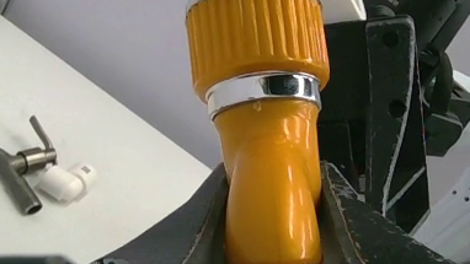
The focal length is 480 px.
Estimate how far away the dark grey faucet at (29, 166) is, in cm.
55.1
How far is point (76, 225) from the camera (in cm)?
58.2
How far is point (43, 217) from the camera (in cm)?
55.9
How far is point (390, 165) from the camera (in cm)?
21.6
